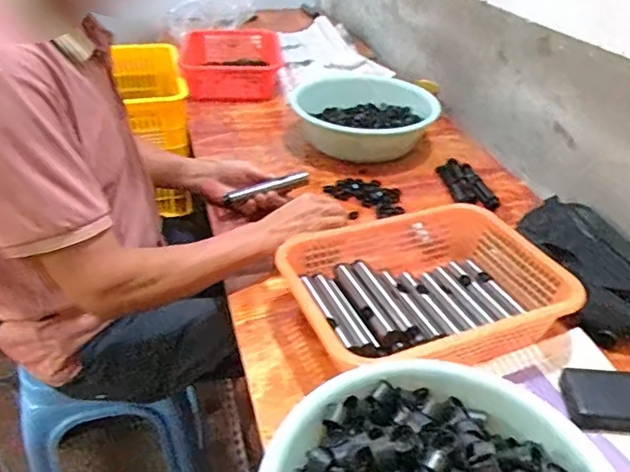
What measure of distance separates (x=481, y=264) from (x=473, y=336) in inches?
10.84

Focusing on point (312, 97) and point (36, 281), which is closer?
point (36, 281)

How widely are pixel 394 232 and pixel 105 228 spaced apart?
399mm

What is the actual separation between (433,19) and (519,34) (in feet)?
1.237

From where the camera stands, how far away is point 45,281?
2.439 feet

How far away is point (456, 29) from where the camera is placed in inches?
49.65

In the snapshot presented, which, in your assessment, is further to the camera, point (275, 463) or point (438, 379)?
point (438, 379)

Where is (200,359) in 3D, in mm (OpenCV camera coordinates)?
(-178, 193, 875)

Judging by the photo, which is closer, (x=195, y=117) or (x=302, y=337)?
(x=302, y=337)

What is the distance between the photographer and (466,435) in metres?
0.501

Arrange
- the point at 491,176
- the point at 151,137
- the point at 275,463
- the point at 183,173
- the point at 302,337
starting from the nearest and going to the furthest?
1. the point at 275,463
2. the point at 302,337
3. the point at 183,173
4. the point at 491,176
5. the point at 151,137

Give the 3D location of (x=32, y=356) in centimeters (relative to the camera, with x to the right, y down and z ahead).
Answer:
(-41.4, 17.6, 82.4)

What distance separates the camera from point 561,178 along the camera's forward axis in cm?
100.5

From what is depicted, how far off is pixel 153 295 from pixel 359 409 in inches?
12.82

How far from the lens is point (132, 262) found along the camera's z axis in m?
0.721

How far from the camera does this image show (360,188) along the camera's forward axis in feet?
3.370

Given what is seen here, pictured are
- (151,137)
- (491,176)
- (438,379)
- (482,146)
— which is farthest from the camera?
(151,137)

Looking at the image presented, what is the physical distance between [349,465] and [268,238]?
1.312 feet

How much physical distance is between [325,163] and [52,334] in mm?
606

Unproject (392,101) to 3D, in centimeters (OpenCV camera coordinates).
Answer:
(17.6, -30.7, 128.2)

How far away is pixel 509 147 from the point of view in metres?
1.149

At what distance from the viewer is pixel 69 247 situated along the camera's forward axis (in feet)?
2.203

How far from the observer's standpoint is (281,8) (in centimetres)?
208.2
